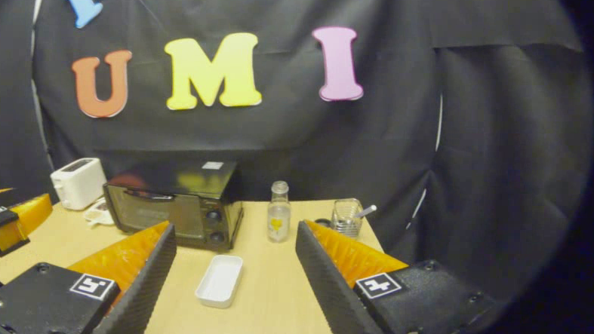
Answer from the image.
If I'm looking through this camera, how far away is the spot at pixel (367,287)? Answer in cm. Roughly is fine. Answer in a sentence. It's 8 cm away.
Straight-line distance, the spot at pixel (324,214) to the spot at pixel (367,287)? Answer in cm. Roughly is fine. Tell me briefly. About 69 cm.
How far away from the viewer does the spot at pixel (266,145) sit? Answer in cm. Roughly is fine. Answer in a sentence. The camera is 87 cm from the spot at pixel (266,145).
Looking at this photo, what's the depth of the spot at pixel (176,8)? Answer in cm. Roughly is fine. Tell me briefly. Close to 65 cm.
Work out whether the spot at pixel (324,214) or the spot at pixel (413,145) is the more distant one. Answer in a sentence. The spot at pixel (413,145) is the farther one.
